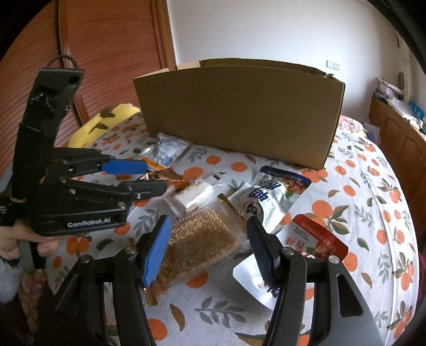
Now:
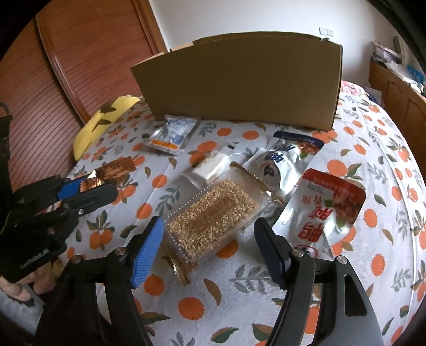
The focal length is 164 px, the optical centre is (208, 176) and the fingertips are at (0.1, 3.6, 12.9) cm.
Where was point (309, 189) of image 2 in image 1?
[295, 232]
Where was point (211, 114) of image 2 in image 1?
[204, 139]
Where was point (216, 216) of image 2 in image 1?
[193, 246]
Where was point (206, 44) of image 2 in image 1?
[210, 68]
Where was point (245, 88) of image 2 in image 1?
[240, 119]
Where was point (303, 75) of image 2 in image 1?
[301, 111]
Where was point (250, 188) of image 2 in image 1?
[232, 223]
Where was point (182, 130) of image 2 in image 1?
[172, 152]
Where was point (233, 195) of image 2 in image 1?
[214, 228]
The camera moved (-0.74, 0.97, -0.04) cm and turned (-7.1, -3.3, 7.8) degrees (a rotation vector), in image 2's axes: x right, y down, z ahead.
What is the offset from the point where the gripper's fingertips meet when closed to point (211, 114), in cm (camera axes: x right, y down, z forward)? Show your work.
Match in image 1: (204, 139)
Lens distortion: small
Without the rotation = (204, 139) rotated by (7.1, 3.3, -7.8) degrees = (207, 117)
Shift in x = 207 − 211 = -4 px, too small to triangulate
Depth ≈ 24.1 cm
Right of the camera ≈ 0.5 cm
Down from the camera ≈ -9.6 cm
Offset = (right, down, depth) − fingertips = (0.5, -9.6, 24.1) − (0.1, 3.6, 12.9) = (0.4, -13.2, 11.2) cm
Between the fingers? no
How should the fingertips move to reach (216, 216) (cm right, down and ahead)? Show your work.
Match in image 1: (193, 246)
Lens distortion: small
Without the rotation = (193, 246) rotated by (7.1, 3.3, -7.8) degrees = (211, 224)
Shift in y = 224 − 216 = 8 px, too small to triangulate
Depth ≈ 12.4 cm
Right of the camera = (x − centre x) × depth / focal length = (216 − 208) × 12.4 / 164 = 0.6 cm
Down from the camera = (y − centre y) × depth / focal length = (216 − 176) × 12.4 / 164 = 3.0 cm
Offset = (right, down, depth) − fingertips = (0.6, 3.0, 12.4) − (0.1, 3.6, 12.9) = (0.5, -0.6, -0.5) cm
Between the fingers? yes
